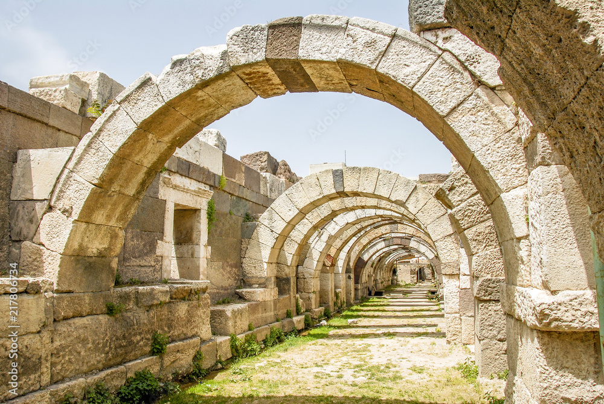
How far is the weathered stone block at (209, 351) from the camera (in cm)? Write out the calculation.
Edges: (207, 340), (209, 368)
Real size: about 34.3 cm
Apparent size = sqrt((209 - 207)^2 + (368 - 340)^2) = 28 px
Focal length: about 460 px
Distance from the camera = focal length * real size / apparent size = 460 * 34.3 / 28 = 563.5 cm
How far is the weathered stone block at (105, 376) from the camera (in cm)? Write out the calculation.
Edges: (86, 384), (126, 369)
Real size: about 38.2 cm
Apparent size = sqrt((126 - 86)^2 + (384 - 369)^2) = 43 px
Distance from the camera = focal length * real size / apparent size = 460 * 38.2 / 43 = 408.7 cm
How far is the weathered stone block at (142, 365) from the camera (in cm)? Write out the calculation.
Edges: (123, 365), (160, 364)
Real size: about 37.2 cm
Apparent size = sqrt((160 - 123)^2 + (365 - 364)^2) = 37 px
Distance from the camera = focal length * real size / apparent size = 460 * 37.2 / 37 = 462.5 cm
